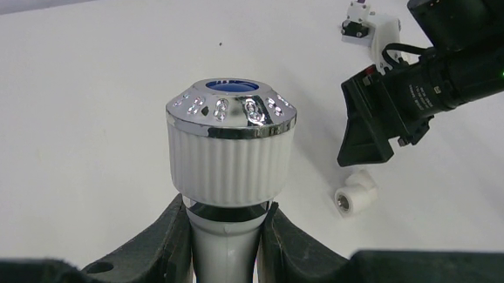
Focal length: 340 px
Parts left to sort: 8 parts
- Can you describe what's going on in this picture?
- A black gripper at the bottom holds up a white, ribbed, rounded object with a shiny chrome rim. Behind it is a plain pale surface with a small white cylinder lying on it. Another black gripper-like device reaches in from the right.
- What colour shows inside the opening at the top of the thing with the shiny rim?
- Blue
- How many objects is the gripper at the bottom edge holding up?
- It is holding up one object.
- How far do you reckon the item at <230, 137> is from the item at <354, 197>, in centimetres?
- about 38.6cm
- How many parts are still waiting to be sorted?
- 8 parts
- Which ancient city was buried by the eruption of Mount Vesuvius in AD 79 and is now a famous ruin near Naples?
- Pompeii
